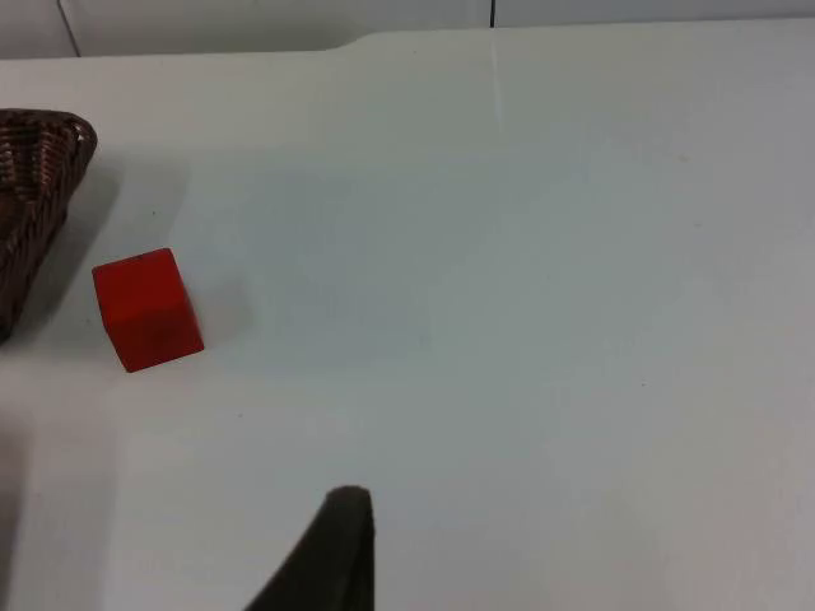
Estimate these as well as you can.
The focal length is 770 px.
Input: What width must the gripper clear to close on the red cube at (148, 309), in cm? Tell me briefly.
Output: The estimated width of the red cube at (148, 309) is 4.9 cm.
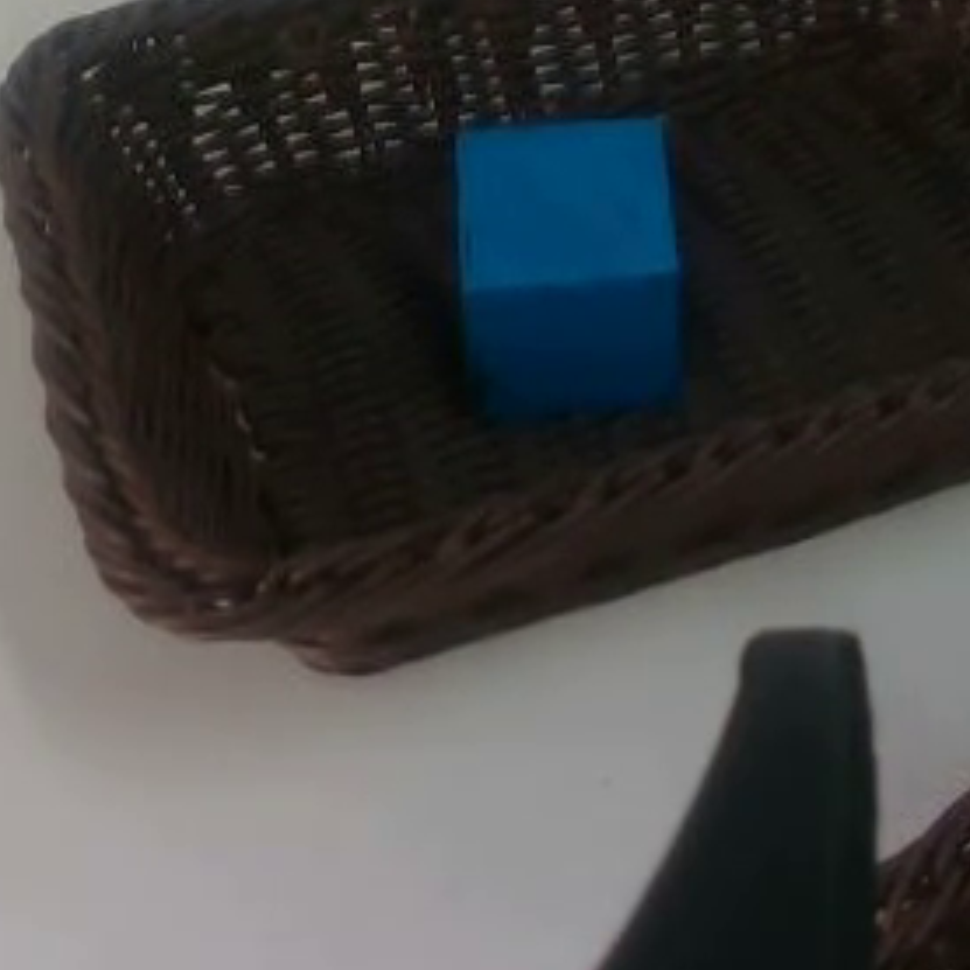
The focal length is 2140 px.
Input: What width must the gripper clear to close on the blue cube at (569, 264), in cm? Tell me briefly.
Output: The estimated width of the blue cube at (569, 264) is 5.0 cm.
